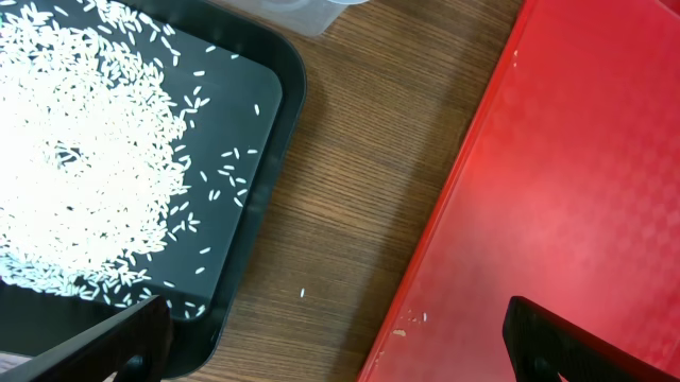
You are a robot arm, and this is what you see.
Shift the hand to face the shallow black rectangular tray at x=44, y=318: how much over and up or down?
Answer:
I'd say 16.2 centimetres left and 7.2 centimetres down.
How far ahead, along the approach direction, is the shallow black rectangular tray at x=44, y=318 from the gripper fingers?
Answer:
Approx. 6.6 centimetres.
